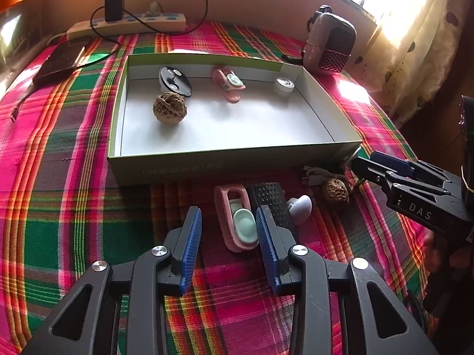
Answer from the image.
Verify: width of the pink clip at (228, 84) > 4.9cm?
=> No
